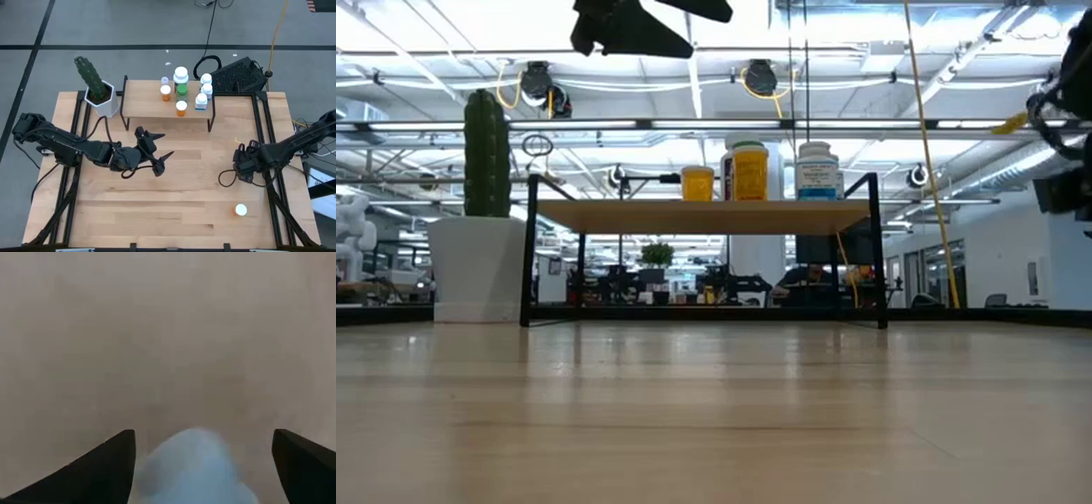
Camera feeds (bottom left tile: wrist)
- How far back from the lens is the pale bottle seen at column 196, row 482? (in cm) Use a full sentence.
- The picture puts the pale bottle seen at column 196, row 482 at a depth of 13.0 cm.
- Which way, up or down in its own camera frame, should the end effector shift to point directly at the pale bottle seen at column 196, row 482? Use a full sentence.
- Pointing the TCP at the pale bottle seen at column 196, row 482 means moving it in the image down.
